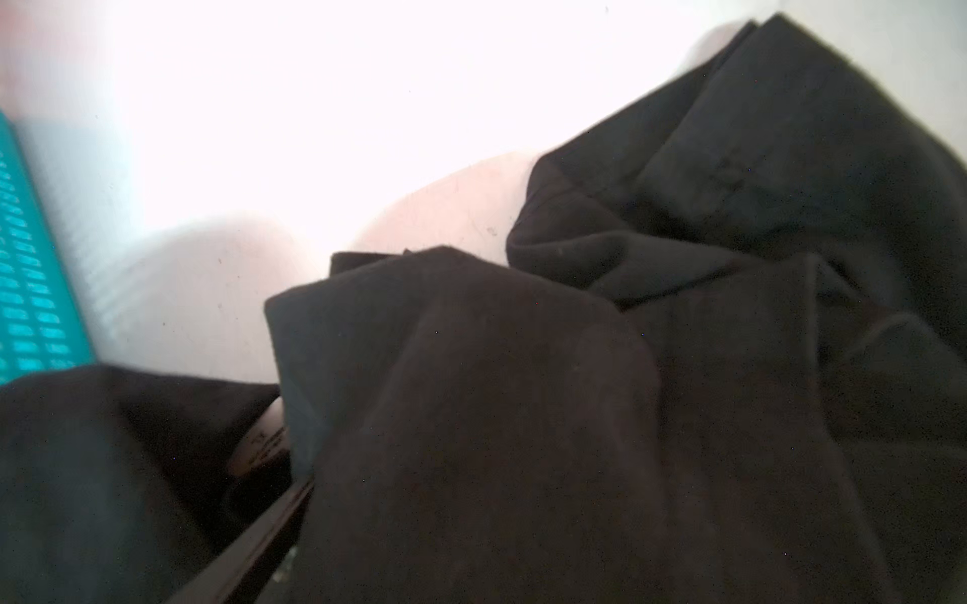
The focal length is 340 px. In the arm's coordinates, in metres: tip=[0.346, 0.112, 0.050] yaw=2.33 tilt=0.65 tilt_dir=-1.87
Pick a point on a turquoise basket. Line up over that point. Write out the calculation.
Turquoise basket: at (65, 349)
Where the gripper would land: (495, 451)
Gap right in the image ≈ -0.283 m
Gap up in the image ≈ 0.034 m
Image right, in the arm's axes = (cos(yaw), sin(yaw)) = (cos(2.33), sin(2.33)) = (-0.688, 0.725)
Image up, in the arm's axes = (-sin(yaw), cos(yaw)) = (-0.725, -0.688)
Move = gap right × image right + gap up × image up = -0.283 × (-0.688, 0.725) + 0.034 × (-0.725, -0.688) = (0.170, -0.229) m
Goal = tip + move = (0.346, 0.112) + (0.170, -0.229) = (0.516, -0.117) m
Distance to move = √(0.170² + (-0.229)²) = 0.285 m
Lined up before the move (within 0.02 m)? 0.285 ≥ 0.02, so no
